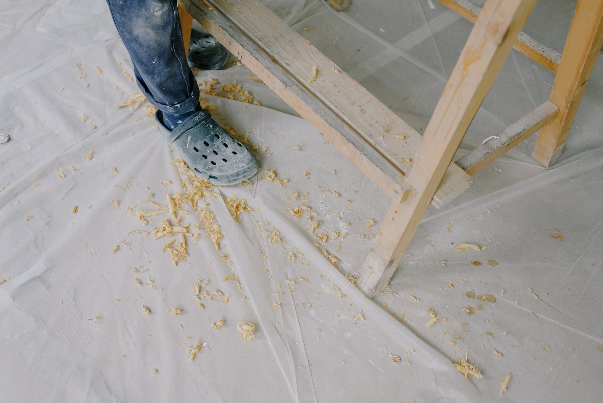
<question>Depth to the sawhorse leg seen at [185, 27], please. Answer in feet. Roughly is fine.</question>
<answer>5 feet</answer>
<question>Quick one: depth of the surface at [94, 324], in feet? Roughly is fine.</question>
<answer>4 feet</answer>
<question>What's the distance from my viewpoint to the dark work shoe seen at [209, 149], in feet? Roughly is fine.</question>
<answer>5 feet</answer>
<question>closer to camera: the surface at [40, 140] or the wood plank seen at [507, 138]?</question>
<answer>the wood plank seen at [507, 138]</answer>
<question>What distance separates the surface at [176, 294] from the camera, in feet? Roughly is fine.</question>
<answer>4 feet</answer>
<question>the camera and the surface at [574, 223] more than 7.3 feet apart? True or false?</question>
<answer>false</answer>
